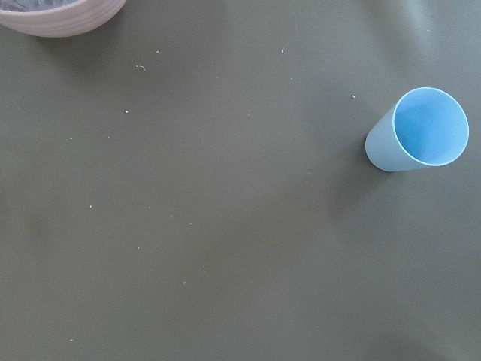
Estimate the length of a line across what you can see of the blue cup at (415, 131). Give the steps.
Actual size ≈ 7.5 cm
Endpoints: (410, 90), (421, 168)
Size in pixels = √((421 − 410)² + (168 − 90)²) = 79 px
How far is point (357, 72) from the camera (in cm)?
42.0
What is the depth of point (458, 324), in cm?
38.0
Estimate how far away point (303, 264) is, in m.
0.375
